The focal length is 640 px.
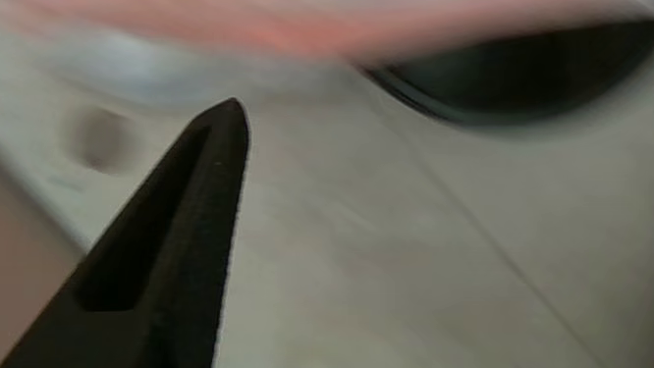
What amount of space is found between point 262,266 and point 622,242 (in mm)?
369

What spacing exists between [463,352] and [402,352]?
6.4 centimetres

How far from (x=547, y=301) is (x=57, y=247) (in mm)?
474

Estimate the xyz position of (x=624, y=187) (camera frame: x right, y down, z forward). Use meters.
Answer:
(0.308, 0.005, 0.633)

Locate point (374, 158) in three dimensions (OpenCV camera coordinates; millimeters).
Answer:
(49, -26, 647)

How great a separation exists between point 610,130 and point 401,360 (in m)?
0.32

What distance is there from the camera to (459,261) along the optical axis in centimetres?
64.9

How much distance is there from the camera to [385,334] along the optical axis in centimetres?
65.9

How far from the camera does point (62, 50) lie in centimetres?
60.8

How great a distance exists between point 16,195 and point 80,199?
0.189 ft

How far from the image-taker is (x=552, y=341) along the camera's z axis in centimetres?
64.9

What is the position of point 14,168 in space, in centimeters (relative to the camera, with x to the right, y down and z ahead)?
(-30.0, -1.7, 65.4)

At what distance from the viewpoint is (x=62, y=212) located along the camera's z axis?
0.66 metres

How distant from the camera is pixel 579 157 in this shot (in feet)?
2.09

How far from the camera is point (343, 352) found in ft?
2.17

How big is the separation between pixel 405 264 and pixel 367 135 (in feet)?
0.45

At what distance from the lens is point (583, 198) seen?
0.64 m

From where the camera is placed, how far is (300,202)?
2.144 feet
